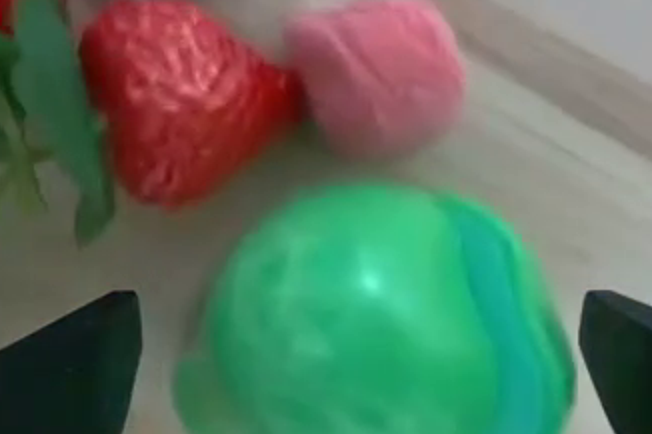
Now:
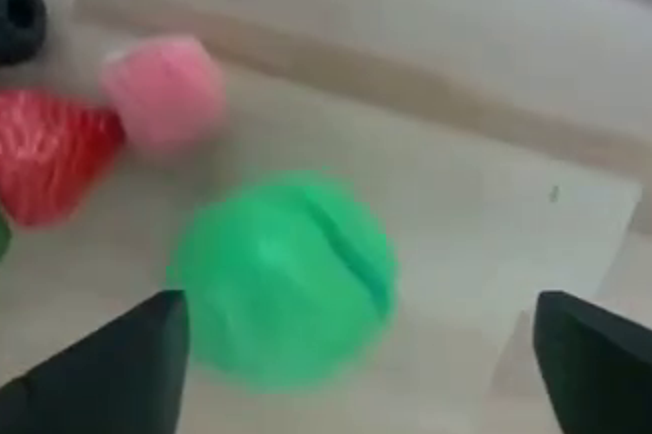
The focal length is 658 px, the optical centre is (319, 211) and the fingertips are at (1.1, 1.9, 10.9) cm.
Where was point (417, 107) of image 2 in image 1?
out of view
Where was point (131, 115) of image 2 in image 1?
[337, 81]
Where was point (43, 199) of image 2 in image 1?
[188, 165]
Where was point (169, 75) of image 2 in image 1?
[411, 36]
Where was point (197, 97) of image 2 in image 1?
[439, 76]
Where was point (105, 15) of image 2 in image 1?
out of view
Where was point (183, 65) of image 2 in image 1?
[425, 26]
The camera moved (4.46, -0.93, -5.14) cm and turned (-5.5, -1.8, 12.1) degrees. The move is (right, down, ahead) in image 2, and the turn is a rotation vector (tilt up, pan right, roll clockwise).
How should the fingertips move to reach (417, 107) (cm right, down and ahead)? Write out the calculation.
Match in image 1: out of view, so can't triangulate
Depth ~ 17.7 cm
Right of the camera = (x - centre x) * depth / focal length = (417 - 319) * 17.7 / 658 = 2.6 cm
Down from the camera = (y - centre y) * depth / focal length = (107 - 211) * 17.7 / 658 = -2.8 cm
Offset = (right, down, depth) - fingertips = (2.6, -2.8, 17.7) - (1.1, 1.9, 10.9) = (1.5, -4.7, 6.8) cm
Between the fingers? no
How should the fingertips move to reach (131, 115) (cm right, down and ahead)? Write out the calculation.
Match in image 1: (337, 81)
Lens distortion: small
Corrected for the turn = (337, 81) rotated by (5.5, 1.8, -12.1) degrees = (323, 11)
Shift in x = 323 - 131 = 192 px
Pixels from centre = 323 - 319 = 4 px
Depth = (focal length * move right - pixels from centre * move ahead) / shift = (658 * 4.46 - 4 * (-5.14)) / 192 = (2934.68 - (-20.56)) / 192 = 2955.24 / 192 = 15.4 cm
Right of the camera = (x - centre x) * depth / focal length = (131 - 319) * 15.4 / 658 = -4.4 cm
Down from the camera = (y - centre y) * depth / focal length = (115 - 211) * 15.4 / 658 = -2.2 cm
Offset = (right, down, depth) - fingertips = (-4.4, -2.2, 15.4) - (1.1, 1.9, 10.9) = (-5.5, -4.1, 4.5) cm
Between the fingers? no
